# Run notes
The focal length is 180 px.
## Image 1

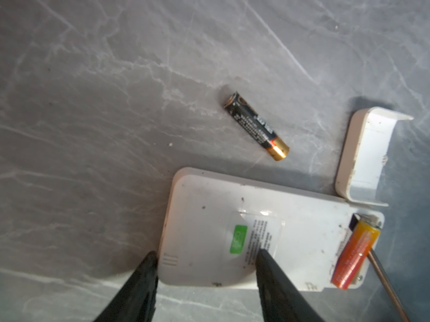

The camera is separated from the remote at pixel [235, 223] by 9 centimetres.
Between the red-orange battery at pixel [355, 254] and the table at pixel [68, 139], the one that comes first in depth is the table.
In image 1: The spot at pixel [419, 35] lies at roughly 12 centimetres from the camera.
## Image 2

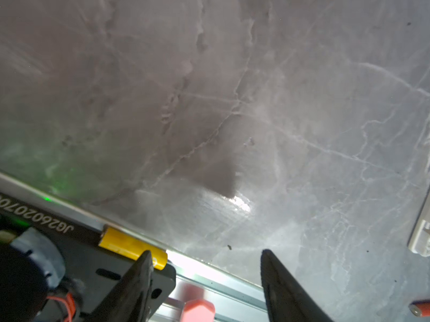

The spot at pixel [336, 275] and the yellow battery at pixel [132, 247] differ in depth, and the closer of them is the yellow battery at pixel [132, 247].
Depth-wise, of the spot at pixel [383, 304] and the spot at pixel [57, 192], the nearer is the spot at pixel [57, 192].
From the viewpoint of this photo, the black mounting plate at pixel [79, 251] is 10 centimetres away.
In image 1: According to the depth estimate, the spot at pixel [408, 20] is 12 centimetres from the camera.
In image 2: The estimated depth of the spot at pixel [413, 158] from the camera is 13 centimetres.
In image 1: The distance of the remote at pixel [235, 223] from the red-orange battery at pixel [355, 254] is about 8 centimetres.
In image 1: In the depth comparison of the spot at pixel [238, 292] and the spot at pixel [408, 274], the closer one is the spot at pixel [238, 292].
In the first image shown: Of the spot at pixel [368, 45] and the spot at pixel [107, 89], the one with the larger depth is the spot at pixel [368, 45].
